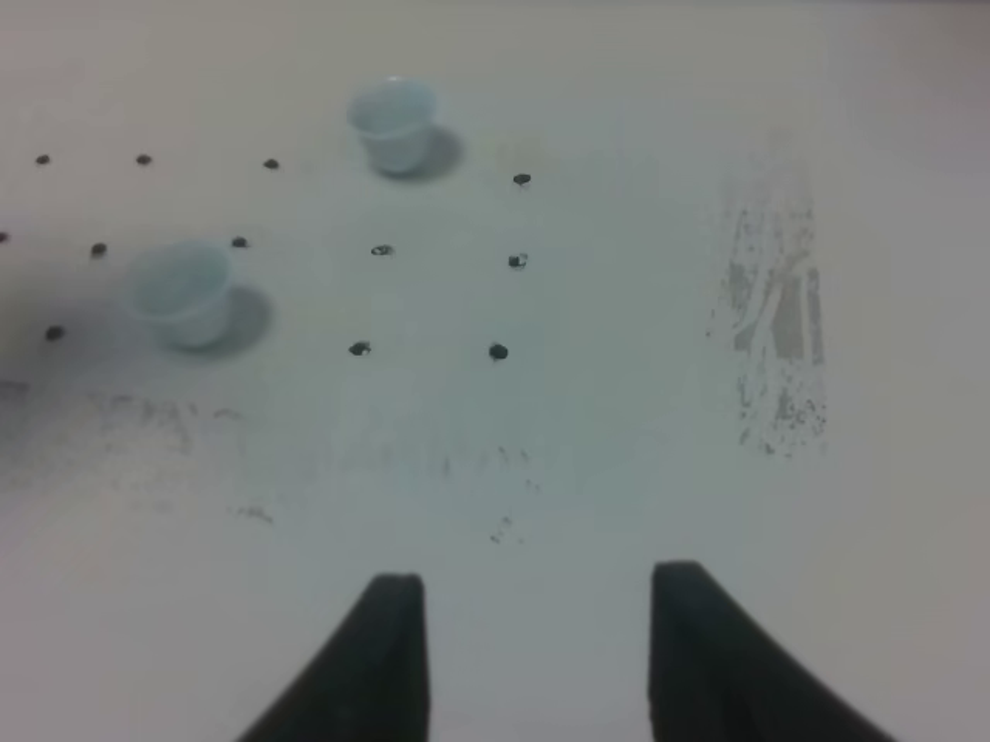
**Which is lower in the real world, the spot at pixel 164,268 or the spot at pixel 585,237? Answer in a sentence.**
The spot at pixel 585,237 is lower.

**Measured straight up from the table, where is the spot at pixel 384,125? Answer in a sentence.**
Its height is 29 mm.

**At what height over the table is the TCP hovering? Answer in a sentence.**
I'd estimate 244 mm.

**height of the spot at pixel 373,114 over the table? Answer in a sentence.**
It's 36 mm up.

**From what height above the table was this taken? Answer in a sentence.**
The camera is at 356 mm.

